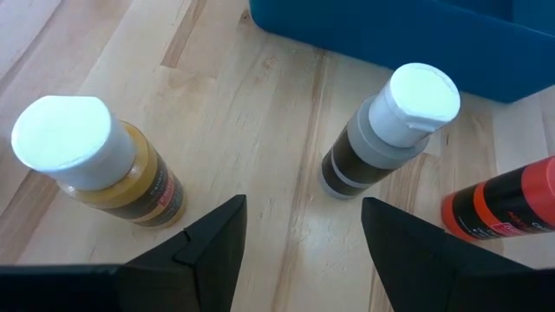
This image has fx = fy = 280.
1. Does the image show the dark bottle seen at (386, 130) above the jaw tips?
yes
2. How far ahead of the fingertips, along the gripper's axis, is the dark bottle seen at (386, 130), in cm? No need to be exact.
about 1 cm
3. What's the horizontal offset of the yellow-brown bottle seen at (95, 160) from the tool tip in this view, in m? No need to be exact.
left: 0.06 m
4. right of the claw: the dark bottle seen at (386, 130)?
yes
